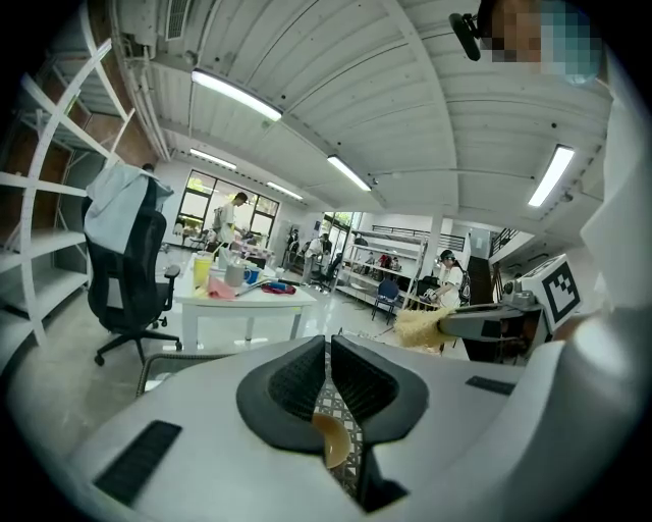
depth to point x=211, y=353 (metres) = 0.97
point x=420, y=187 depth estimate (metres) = 2.77
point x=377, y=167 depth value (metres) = 2.66
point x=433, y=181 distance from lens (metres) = 2.40
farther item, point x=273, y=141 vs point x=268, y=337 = point x=273, y=141
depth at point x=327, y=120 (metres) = 1.80
